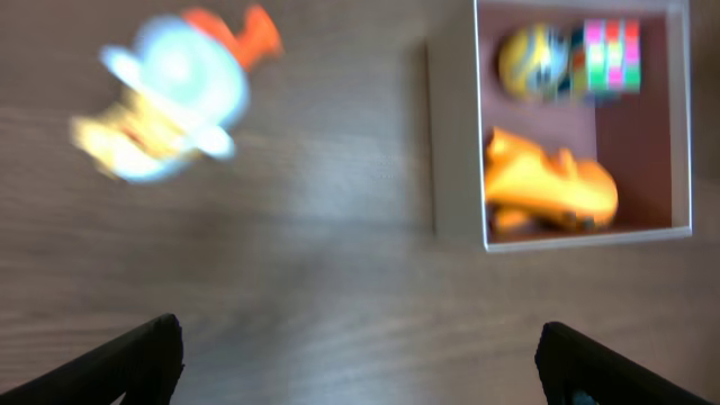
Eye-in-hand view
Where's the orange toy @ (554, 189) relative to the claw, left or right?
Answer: Right.
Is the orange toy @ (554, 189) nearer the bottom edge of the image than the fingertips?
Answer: No.
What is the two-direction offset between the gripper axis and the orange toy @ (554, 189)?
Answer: Right by 16.1 cm, then down by 5.1 cm.
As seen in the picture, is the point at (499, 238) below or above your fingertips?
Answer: Above.
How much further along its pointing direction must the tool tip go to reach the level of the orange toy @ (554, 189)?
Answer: About 20.7 cm.
